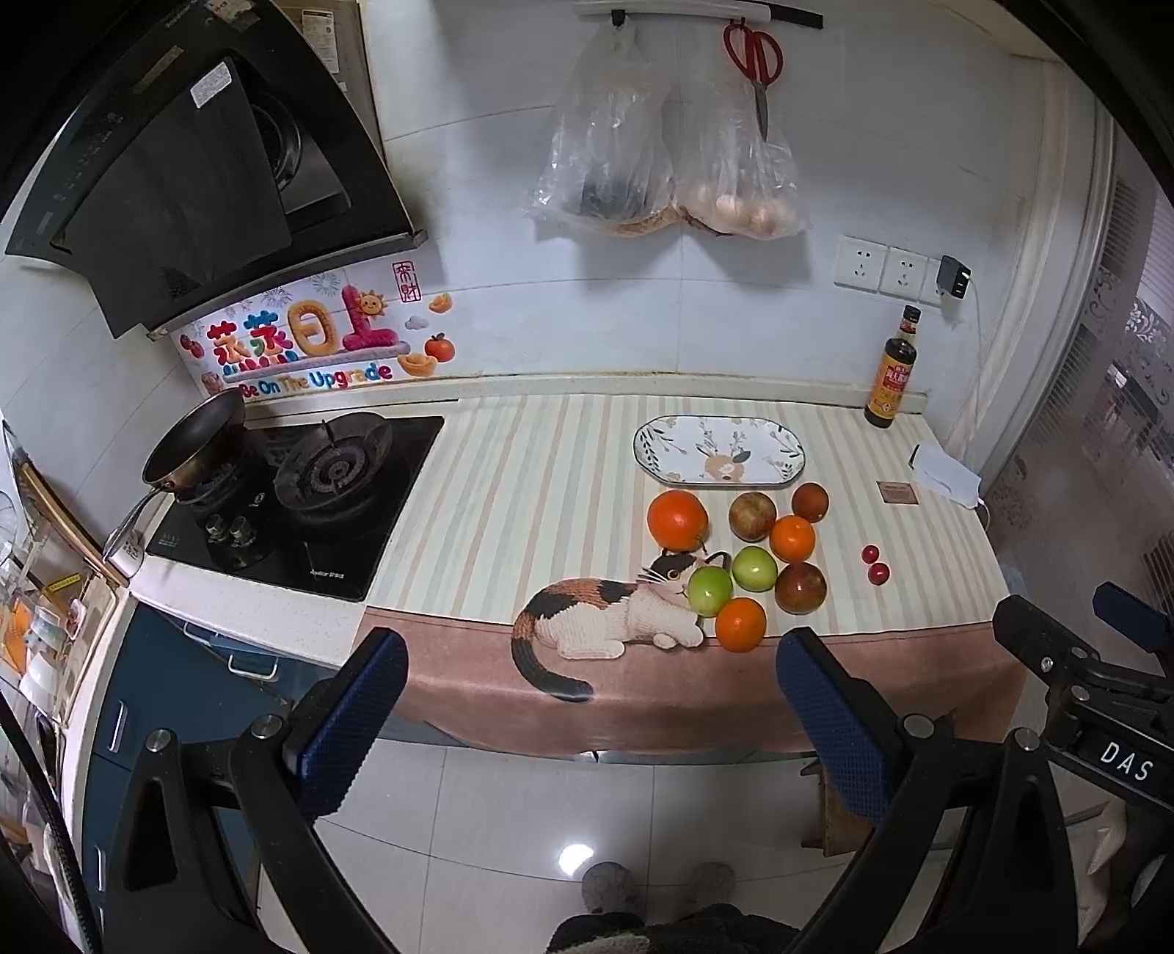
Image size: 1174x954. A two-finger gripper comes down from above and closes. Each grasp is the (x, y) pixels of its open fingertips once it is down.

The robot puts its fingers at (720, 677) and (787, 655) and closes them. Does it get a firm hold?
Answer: No

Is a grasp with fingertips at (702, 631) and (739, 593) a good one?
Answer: Yes

